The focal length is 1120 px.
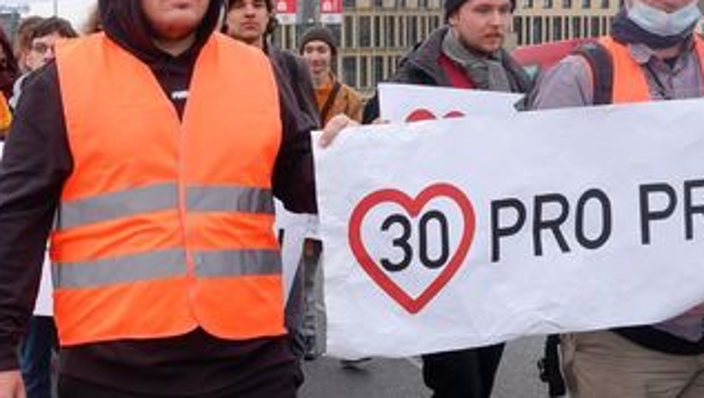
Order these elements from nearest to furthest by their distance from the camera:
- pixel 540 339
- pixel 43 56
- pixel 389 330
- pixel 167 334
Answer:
pixel 167 334 < pixel 389 330 < pixel 43 56 < pixel 540 339

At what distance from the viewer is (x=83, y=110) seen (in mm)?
2423

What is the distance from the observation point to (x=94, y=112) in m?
2.42

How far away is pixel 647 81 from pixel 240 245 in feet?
4.54

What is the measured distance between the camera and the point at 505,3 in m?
4.23

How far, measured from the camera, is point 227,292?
243cm

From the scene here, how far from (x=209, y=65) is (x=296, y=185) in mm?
470

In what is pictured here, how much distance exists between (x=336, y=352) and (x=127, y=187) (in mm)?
860

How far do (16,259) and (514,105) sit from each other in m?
2.11

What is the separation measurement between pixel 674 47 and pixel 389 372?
405 centimetres

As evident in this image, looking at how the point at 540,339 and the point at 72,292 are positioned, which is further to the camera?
the point at 540,339

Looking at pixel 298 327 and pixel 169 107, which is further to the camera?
pixel 298 327

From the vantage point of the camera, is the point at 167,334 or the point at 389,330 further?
the point at 389,330

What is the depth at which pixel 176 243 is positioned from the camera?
2408mm

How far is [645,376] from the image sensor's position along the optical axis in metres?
3.04

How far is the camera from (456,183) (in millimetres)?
3113

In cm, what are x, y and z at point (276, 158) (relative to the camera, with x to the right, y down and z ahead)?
(-19, -10, 275)

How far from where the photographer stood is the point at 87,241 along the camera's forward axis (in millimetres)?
2438

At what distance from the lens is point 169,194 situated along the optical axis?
2.42 m

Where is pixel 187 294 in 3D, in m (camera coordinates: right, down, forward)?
(-0.35, 0.20, 2.40)

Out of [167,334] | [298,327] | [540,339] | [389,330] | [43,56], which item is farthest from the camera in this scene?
[540,339]

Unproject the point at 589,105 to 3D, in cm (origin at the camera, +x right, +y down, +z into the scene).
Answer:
(66, -26, 314)

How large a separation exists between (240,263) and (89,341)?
0.37 m
